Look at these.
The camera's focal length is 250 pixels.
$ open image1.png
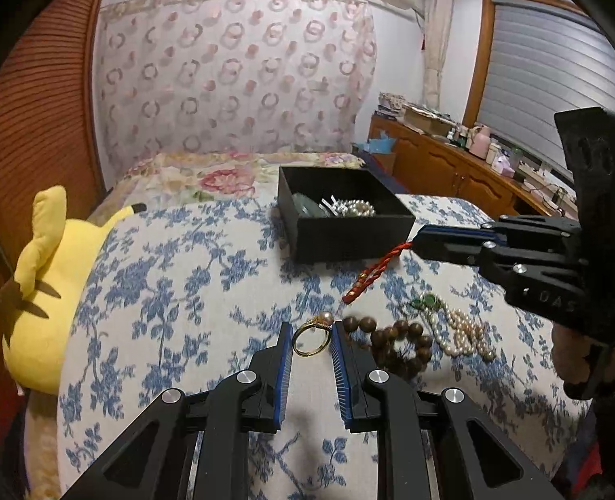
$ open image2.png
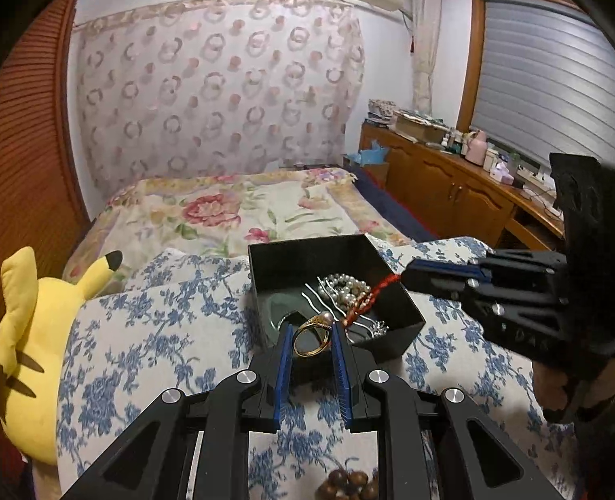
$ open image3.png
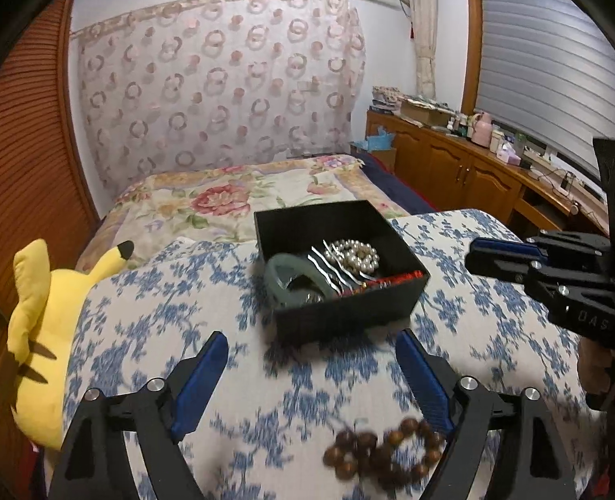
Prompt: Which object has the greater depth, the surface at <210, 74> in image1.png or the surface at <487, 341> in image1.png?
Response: surface at <210, 74> in image1.png

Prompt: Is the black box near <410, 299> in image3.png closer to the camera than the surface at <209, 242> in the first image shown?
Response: Yes

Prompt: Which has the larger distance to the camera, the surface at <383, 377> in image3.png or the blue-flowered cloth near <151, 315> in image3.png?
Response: blue-flowered cloth near <151, 315> in image3.png

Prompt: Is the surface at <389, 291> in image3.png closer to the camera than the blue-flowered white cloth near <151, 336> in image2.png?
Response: Yes

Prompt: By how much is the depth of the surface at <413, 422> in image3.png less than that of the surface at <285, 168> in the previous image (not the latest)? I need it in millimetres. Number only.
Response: 1946

